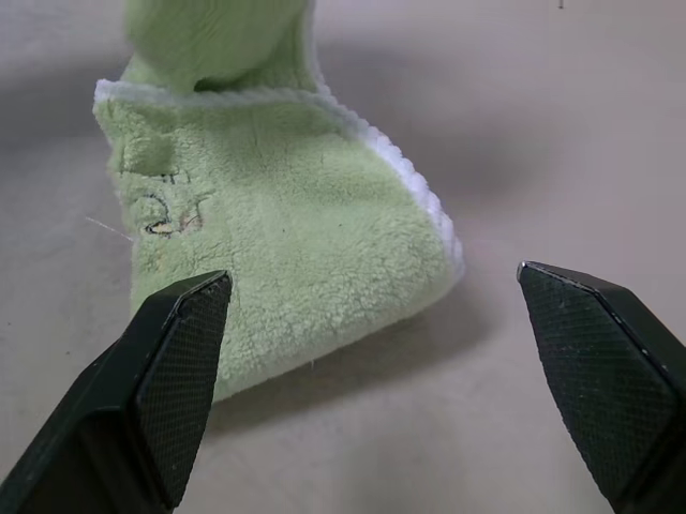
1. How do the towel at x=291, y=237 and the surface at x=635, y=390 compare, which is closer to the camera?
the surface at x=635, y=390
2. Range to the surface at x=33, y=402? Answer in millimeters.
149 millimeters
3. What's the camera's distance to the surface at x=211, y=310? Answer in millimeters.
89 millimeters
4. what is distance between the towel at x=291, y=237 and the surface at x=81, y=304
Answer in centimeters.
9.2 centimeters
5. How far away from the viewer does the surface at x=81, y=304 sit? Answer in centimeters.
17.0 centimeters
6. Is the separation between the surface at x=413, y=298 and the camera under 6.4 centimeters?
no
